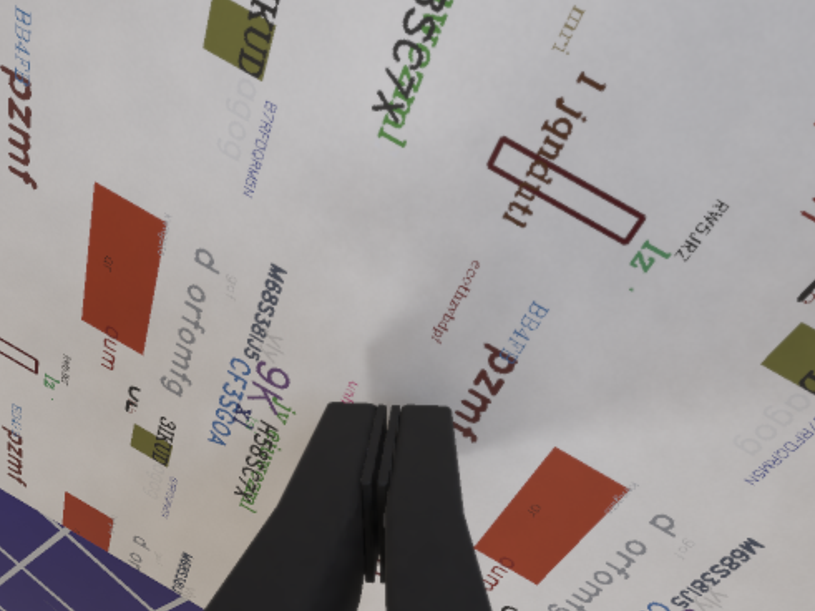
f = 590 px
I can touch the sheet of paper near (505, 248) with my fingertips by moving 2.0 cm right, 3.7 cm up and 0.5 cm forward.
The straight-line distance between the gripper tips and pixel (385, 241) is 3.8 cm.
